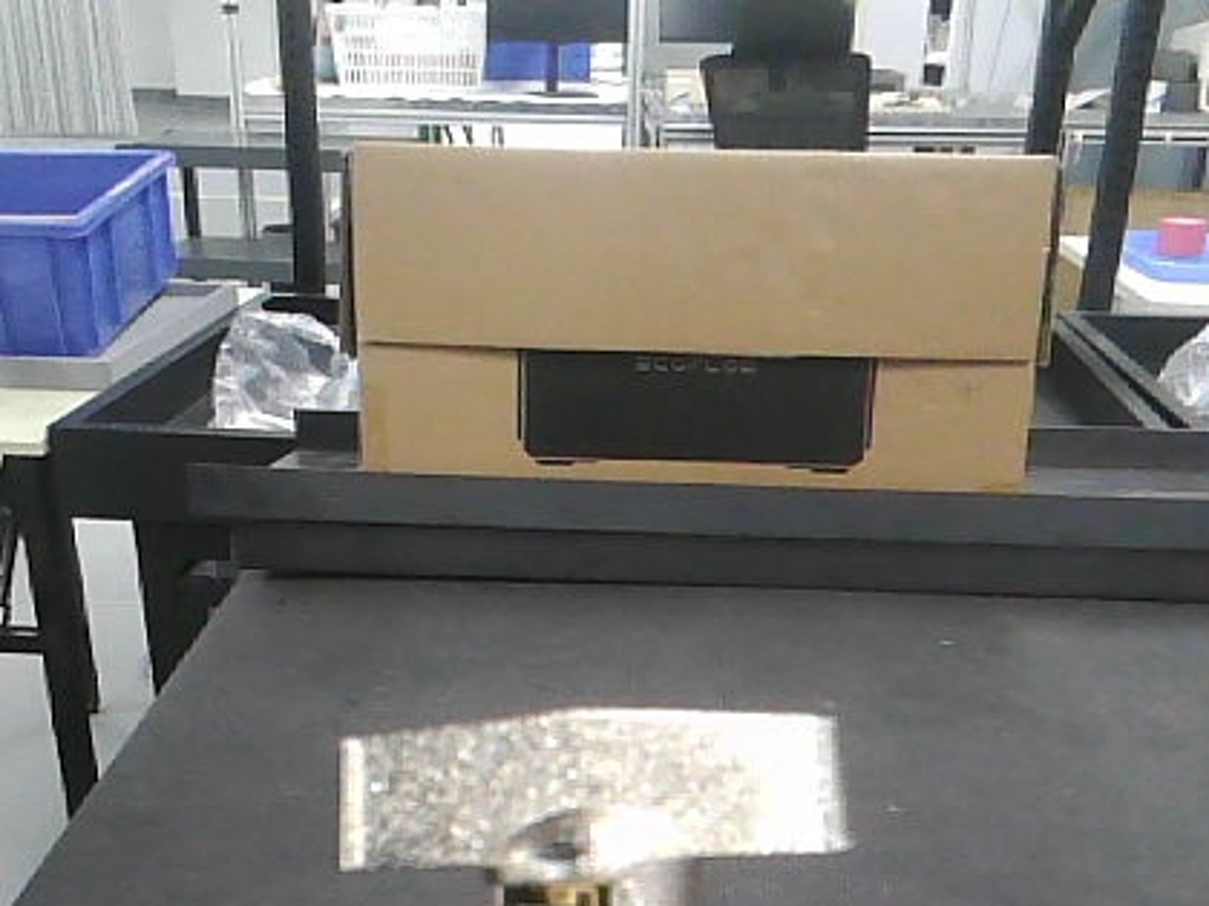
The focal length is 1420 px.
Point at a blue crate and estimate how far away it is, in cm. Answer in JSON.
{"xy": [44, 245], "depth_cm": 144.0}
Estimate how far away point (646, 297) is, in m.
0.930
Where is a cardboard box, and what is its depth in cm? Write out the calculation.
Position in the image: (686, 317)
Edge pixels: (355, 311), (1037, 323)
Apparent size = √((1037 − 355)² + (323 − 311)²) = 682 px
True size ≈ 44.7 cm
Distance = focal length × true size ÷ apparent size = 1420 × 44.7 ÷ 682 = 93.1 cm
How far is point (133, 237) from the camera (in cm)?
159.4
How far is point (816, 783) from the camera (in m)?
0.204
